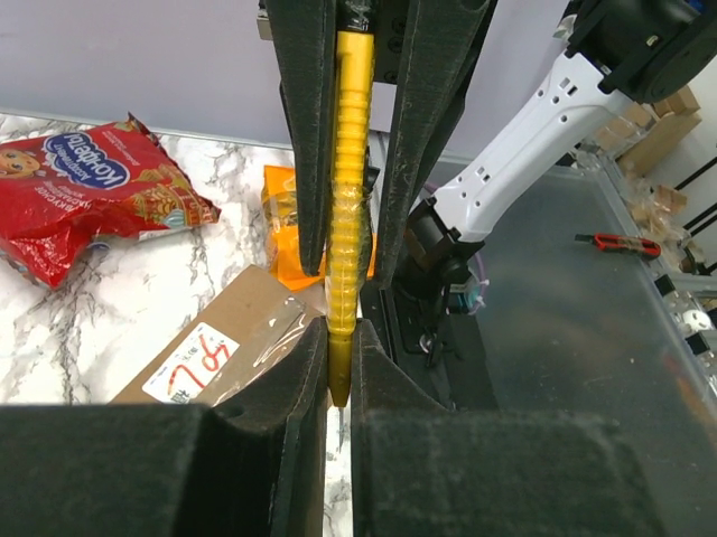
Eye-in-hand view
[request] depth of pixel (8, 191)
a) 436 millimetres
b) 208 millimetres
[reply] a)
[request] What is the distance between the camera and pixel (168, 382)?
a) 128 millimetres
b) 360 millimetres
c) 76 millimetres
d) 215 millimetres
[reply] b)
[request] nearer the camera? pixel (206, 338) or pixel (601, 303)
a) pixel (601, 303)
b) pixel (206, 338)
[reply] b)
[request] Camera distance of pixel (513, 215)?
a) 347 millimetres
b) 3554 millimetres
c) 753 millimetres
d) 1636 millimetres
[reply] c)
